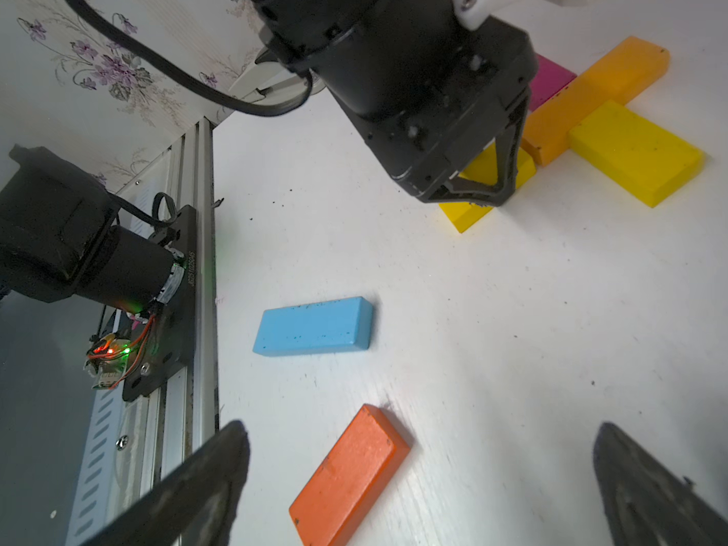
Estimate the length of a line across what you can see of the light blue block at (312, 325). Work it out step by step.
Physical span ~ 3.1 cm
Endpoints: (311, 304), (315, 353)
Apparent span = sqrt((315 - 311)**2 + (353 - 304)**2) = 49 px
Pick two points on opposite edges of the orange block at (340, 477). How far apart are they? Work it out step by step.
Physical span ~ 3.2 cm
Endpoints: (321, 464), (374, 502)
Apparent span = sqrt((374 - 321)**2 + (502 - 464)**2) = 65 px
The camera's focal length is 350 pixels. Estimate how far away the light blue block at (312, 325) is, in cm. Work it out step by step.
Depth = focal length * physical span / apparent span = 350 * 3.1 / 49 = 22.1 cm
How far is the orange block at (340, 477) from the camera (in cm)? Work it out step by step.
Depth = focal length * physical span / apparent span = 350 * 3.2 / 65 = 17.2 cm
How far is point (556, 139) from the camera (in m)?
0.21
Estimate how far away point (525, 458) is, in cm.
14.9
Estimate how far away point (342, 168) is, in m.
0.31
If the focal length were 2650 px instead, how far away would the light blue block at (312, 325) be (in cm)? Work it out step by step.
Depth = focal length * physical span / apparent span = 2650 * 3.1 / 49 = 167.7 cm
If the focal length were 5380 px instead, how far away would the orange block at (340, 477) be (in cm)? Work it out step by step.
Depth = focal length * physical span / apparent span = 5380 * 3.2 / 65 = 264.9 cm
